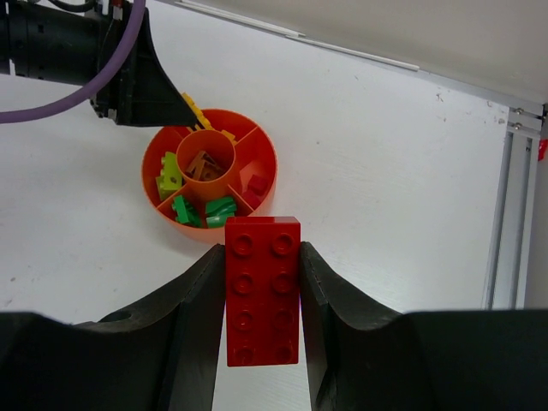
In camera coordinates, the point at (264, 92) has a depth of 0.519 meters.
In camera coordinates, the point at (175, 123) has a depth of 0.346 meters.
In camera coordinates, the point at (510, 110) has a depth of 0.540 meters.
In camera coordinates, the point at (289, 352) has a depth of 0.147 meters.
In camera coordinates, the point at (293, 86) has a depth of 0.525 meters.
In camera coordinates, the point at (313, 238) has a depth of 0.446 meters.
